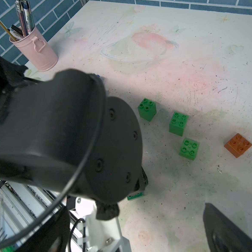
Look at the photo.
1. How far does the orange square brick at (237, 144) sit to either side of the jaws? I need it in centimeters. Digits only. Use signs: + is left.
-20.3
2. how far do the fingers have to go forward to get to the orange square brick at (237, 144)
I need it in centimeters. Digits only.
17.7
